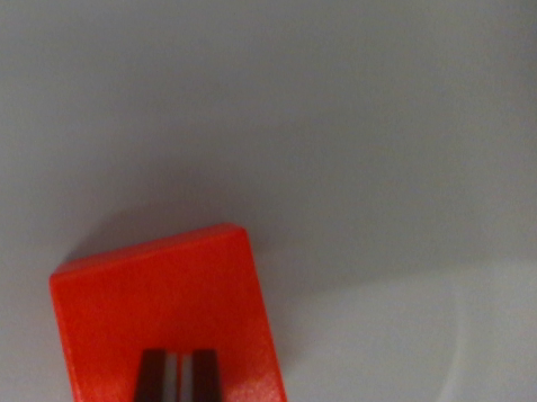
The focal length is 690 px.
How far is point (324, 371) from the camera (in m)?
0.17
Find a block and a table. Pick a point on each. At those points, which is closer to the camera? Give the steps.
Block: at (166, 318), depth ≈ 14.6 cm
Table: at (177, 30), depth ≈ 17.0 cm
Comparison: 14.6 < 17.0
Closer: block
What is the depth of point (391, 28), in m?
0.17
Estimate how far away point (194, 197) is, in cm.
16.9
